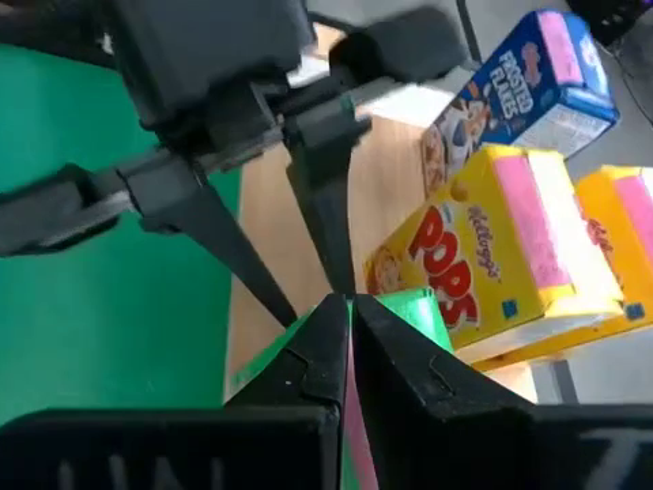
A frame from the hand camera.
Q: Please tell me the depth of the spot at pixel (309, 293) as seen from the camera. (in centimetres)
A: I'd say 25.7 centimetres.
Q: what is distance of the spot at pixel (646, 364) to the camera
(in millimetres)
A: The spot at pixel (646, 364) sits about 1701 millimetres away.
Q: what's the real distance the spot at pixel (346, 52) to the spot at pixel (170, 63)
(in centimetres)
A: They're about 8.3 centimetres apart.
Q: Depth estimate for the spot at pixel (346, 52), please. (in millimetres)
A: The depth is 174 millimetres.
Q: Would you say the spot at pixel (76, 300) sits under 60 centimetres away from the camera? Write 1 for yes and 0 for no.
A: 1
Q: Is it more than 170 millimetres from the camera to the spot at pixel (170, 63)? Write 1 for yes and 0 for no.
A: 0
